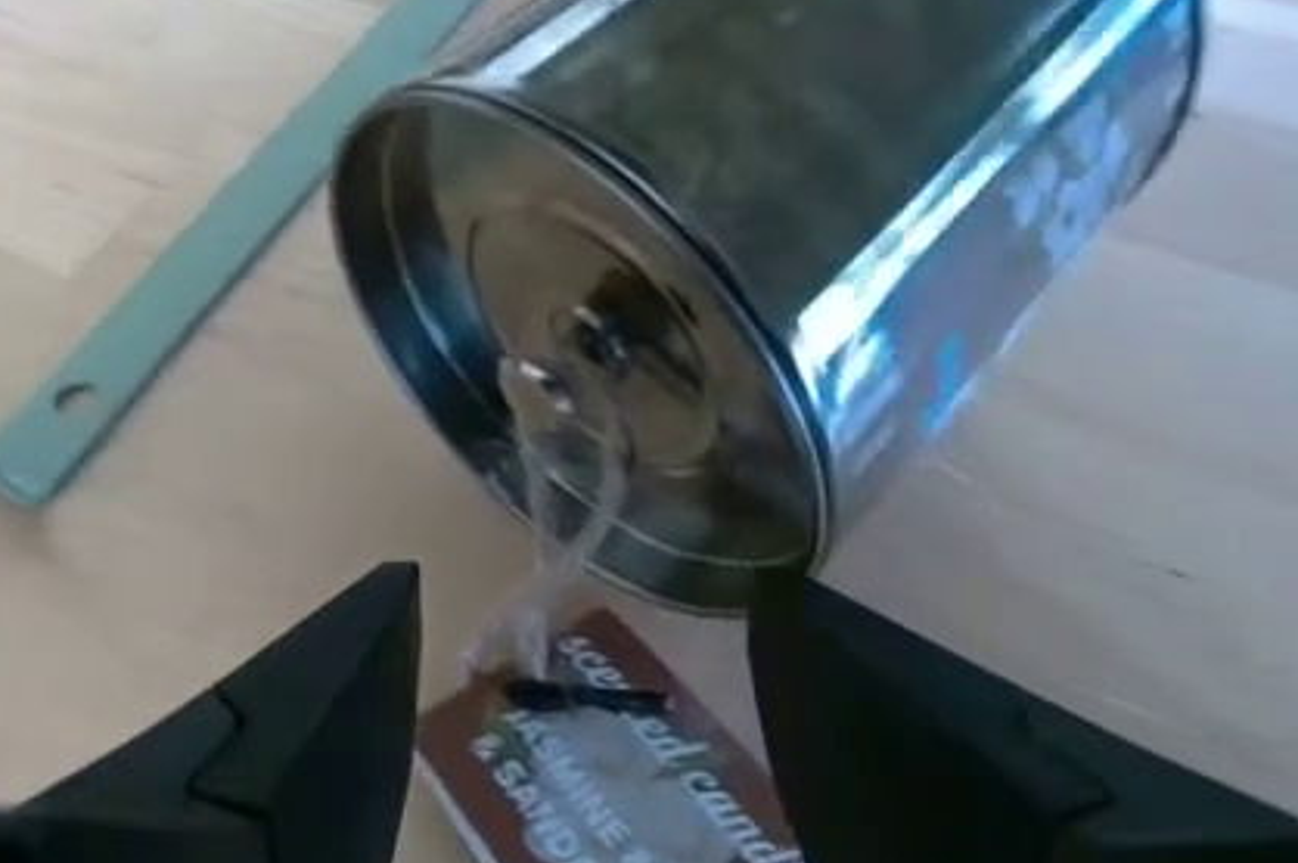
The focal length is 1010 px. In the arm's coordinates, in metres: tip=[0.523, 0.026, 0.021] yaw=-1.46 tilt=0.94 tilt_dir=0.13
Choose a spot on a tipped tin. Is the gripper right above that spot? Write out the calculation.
Tipped tin: at (787, 228)
Where the gripper would land: (585, 707)
Offset right in the image ≈ 0.018 m
Offset up in the image ≈ 0.024 m
Image right, in the arm's axes = (cos(yaw), sin(yaw)) = (cos(-1.46), sin(-1.46)) = (0.111, -0.994)
Image up, in the arm's axes = (-sin(yaw), cos(yaw)) = (0.994, 0.111)
Move = offset right * image right + offset up * image up = 0.018 * (0.111, -0.994) + 0.024 * (0.994, 0.111) = (0.026, -0.015) m
New position = tip + move = (0.523, 0.026) + (0.026, -0.015) = (0.549, 0.011) m
Distance to move = sqrt(0.026^2 + (-0.015)^2) = 0.030 m
Lined up (within 0.02 m)? 0.030 >= 0.02, so no
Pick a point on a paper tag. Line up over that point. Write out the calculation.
Paper tag: at (616, 817)
Where the gripper would land: (585, 707)
Offset right in the image ≈ 0.003 m
Offset up in the image ≈ -0.015 m
Image right, in the arm's axes = (cos(yaw), sin(yaw)) = (cos(-1.46), sin(-1.46)) = (0.111, -0.994)
Image up, in the arm's axes = (-sin(yaw), cos(yaw)) = (0.994, 0.111)
Move = offset right * image right + offset up * image up = 0.003 * (0.111, -0.994) + (-0.015) * (0.994, 0.111) = (-0.015, -0.005) m
New position = tip + move = (0.523, 0.026) + (-0.015, -0.005) = (0.508, 0.021) m
Distance to move = sqrt((-0.015)^2 + (-0.005)^2) = 0.016 m
Lined up already (within 0.02 m)? 0.016 < 0.02, so yes
